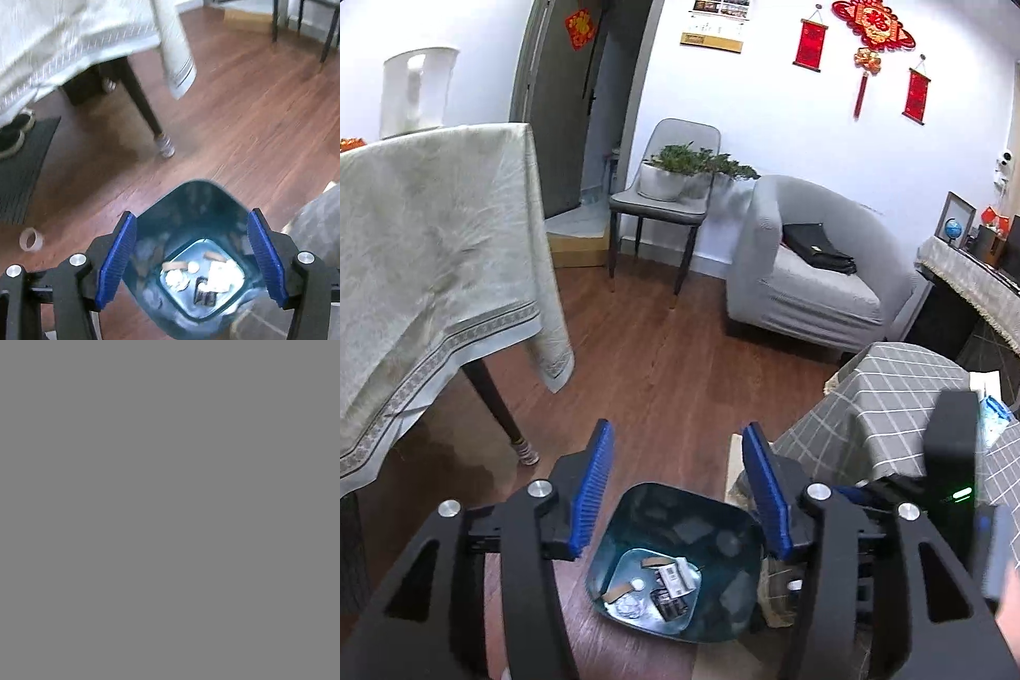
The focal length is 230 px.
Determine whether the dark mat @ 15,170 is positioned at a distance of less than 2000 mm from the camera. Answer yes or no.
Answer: yes
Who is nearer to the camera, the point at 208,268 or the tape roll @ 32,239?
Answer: Looks like the point at 208,268.
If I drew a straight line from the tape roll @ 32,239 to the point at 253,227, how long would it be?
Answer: My estimate is 823 mm.
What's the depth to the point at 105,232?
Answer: Estimated at 682 mm.
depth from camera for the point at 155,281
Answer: About 544 mm.
